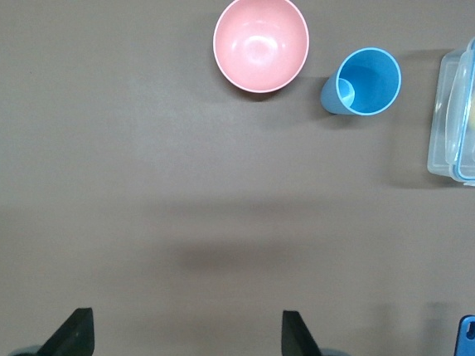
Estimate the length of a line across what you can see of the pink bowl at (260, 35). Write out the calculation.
Real size ≈ 13.4 cm
Edge pixels: (213, 46), (307, 46)
Apparent size = 307 - 213 = 94 px
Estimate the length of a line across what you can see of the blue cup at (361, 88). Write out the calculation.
Real size ≈ 9.0 cm
Edge pixels: (361, 49), (361, 114)
Apparent size = 114 - 49 = 65 px
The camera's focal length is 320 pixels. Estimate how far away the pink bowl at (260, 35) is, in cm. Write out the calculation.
Depth = focal length · real size / apparent size = 320 · 13.4 / 94 = 45.6 cm
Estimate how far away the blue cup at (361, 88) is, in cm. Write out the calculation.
Depth = focal length · real size / apparent size = 320 · 9.0 / 65 = 44.3 cm
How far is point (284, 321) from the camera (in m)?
0.14
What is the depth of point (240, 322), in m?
0.56
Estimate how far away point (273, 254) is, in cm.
54.5
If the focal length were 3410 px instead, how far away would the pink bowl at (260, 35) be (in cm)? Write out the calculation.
Depth = focal length · real size / apparent size = 3410 · 13.4 / 94 = 486.1 cm
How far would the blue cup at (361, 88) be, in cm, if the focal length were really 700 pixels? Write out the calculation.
Depth = focal length · real size / apparent size = 700 · 9.0 / 65 = 96.9 cm
